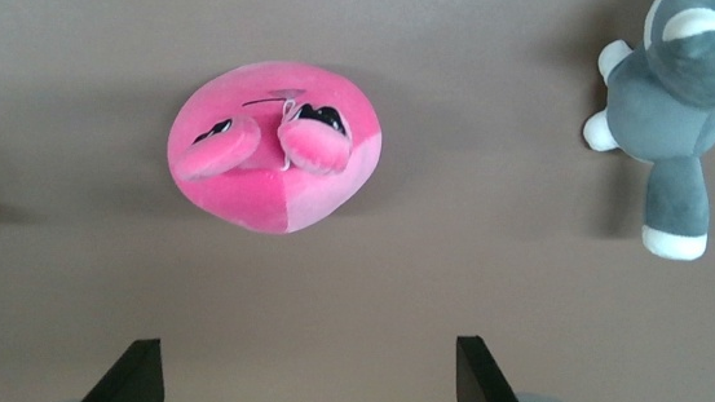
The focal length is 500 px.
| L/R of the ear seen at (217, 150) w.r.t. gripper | left |
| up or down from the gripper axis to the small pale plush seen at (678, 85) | up |
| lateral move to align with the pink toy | 0.035 m to the left |
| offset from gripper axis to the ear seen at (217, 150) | 0.066 m to the left, 0.051 m up |
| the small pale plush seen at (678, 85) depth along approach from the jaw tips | 0.246 m |
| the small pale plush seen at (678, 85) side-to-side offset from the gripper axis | 0.284 m to the right |
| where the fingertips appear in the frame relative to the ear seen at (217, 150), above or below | below |
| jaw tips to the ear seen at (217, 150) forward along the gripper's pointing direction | 0.158 m |
